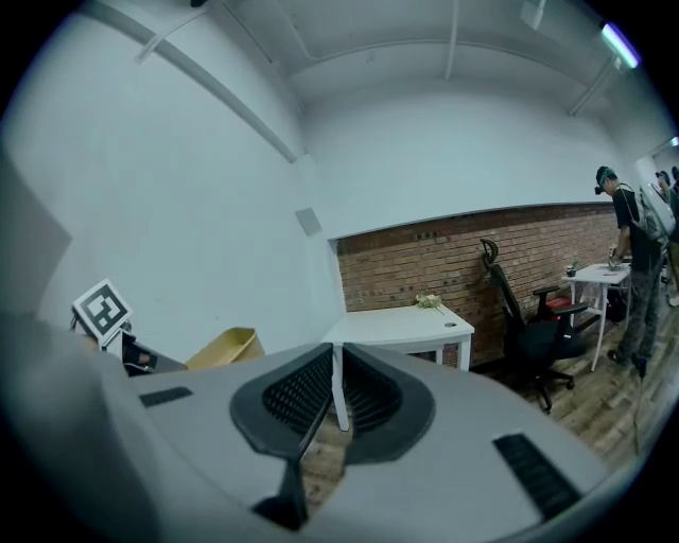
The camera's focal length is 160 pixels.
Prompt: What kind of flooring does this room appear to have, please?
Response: The room appears to have a wood-plank style floor.

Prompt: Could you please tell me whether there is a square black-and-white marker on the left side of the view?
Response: Yes, there is.

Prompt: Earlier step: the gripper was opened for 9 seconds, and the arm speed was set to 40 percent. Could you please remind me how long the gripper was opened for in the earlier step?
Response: The gripper was opened for 9 seconds.

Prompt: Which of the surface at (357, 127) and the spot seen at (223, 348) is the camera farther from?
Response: The surface at (357, 127) sits farther back.

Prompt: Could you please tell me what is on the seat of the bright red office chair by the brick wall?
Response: The office chair by the brick wall is actually black, not bright red.

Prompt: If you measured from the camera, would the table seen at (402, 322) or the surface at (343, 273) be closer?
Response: The table seen at (402, 322) is closest.

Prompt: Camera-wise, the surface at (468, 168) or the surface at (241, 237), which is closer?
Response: I'd say the surface at (241, 237).

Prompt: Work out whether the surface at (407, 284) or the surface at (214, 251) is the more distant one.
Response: Farther: the surface at (407, 284)

